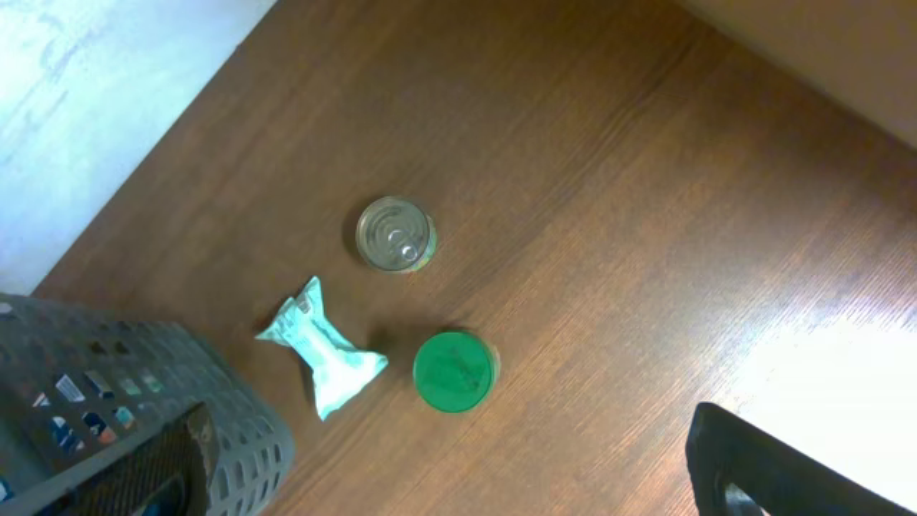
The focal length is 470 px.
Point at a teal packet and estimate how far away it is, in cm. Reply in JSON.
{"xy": [346, 366], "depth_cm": 44.2}
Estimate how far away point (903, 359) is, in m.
0.40
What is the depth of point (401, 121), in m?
0.50
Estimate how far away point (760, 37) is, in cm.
43.8
